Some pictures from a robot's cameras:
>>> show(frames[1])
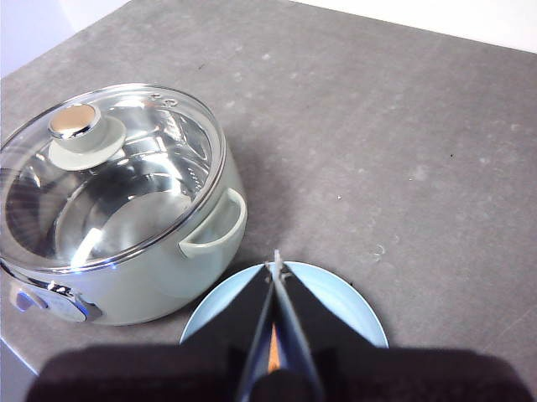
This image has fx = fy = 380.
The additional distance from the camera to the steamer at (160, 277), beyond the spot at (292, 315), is 24.3 centimetres.
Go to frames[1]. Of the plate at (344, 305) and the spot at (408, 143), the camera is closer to the plate at (344, 305).
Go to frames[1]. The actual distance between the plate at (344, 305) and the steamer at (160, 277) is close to 18.6 centimetres.
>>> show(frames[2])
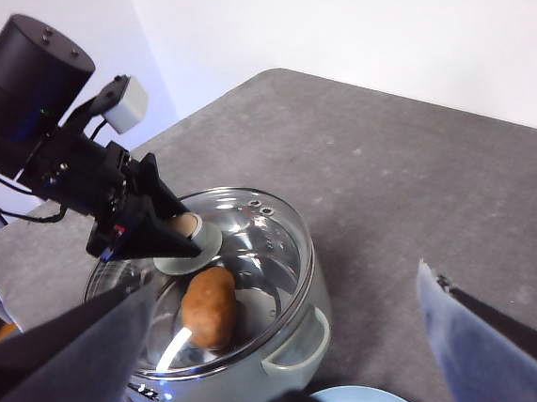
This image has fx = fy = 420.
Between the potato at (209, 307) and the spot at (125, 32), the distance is 122.7 centimetres.
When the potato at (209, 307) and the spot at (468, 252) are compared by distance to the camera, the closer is the potato at (209, 307).
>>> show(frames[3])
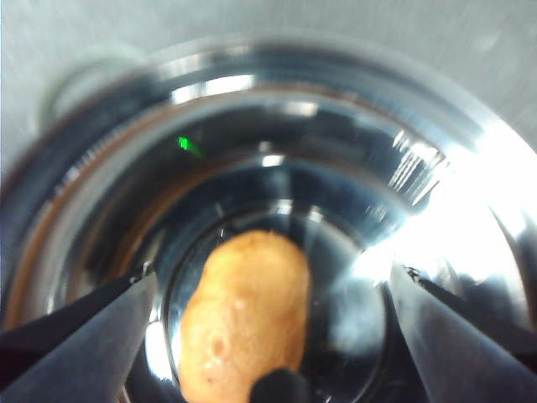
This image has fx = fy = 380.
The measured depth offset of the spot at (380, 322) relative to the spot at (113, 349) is 12.3 centimetres.
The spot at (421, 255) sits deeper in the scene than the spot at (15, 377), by 13.2 centimetres.
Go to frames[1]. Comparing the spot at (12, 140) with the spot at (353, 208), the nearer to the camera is the spot at (12, 140).
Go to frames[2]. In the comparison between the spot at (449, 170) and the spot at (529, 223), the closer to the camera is the spot at (529, 223).
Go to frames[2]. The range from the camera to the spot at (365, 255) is 58.5 centimetres.
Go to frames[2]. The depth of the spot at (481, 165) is 66.9 centimetres.
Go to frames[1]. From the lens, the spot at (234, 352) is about 6.2 centimetres away.
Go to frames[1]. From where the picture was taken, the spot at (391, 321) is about 38.6 centimetres away.
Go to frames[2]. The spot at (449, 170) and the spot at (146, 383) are 54.2 centimetres apart.
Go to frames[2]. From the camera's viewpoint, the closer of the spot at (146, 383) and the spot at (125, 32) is the spot at (146, 383).
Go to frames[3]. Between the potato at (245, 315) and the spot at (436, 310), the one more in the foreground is the spot at (436, 310).
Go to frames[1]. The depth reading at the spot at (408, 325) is 38.2 centimetres.
